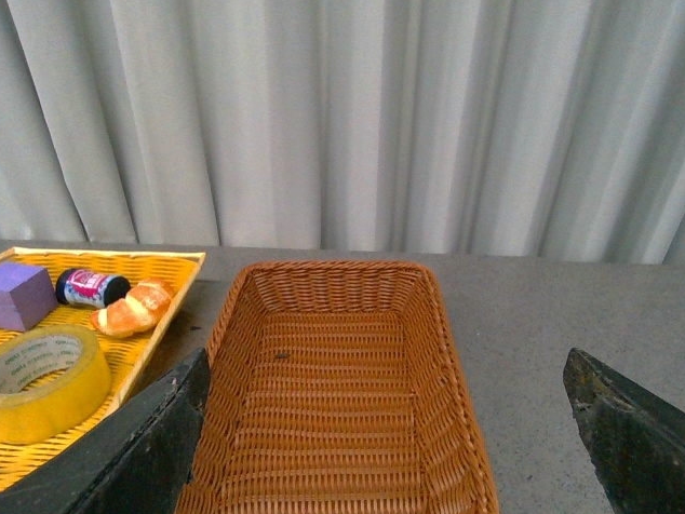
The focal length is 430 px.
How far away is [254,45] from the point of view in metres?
0.571

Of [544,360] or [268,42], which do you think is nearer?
[544,360]

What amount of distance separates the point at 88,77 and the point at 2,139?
17.1 centimetres

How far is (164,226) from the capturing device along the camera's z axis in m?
0.714

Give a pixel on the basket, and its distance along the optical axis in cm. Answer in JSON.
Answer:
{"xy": [337, 398], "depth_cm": 43.0}

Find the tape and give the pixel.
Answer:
[45,380]

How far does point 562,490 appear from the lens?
0.359 m

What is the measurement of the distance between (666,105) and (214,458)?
2.363 ft

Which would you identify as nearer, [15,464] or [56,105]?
[15,464]

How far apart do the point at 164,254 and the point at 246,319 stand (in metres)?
0.177

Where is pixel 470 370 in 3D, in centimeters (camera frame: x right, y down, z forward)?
(14.4, 12.8, 48.2)

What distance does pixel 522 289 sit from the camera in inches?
24.83

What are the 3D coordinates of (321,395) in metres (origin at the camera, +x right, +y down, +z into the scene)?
(-0.021, 0.140, 0.432)

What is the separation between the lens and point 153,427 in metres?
0.073

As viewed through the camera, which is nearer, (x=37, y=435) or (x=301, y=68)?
(x=37, y=435)

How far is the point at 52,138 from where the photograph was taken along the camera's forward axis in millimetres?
633

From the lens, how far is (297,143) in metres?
0.640

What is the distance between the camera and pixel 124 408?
76 mm

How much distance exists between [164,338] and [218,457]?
21.6 centimetres
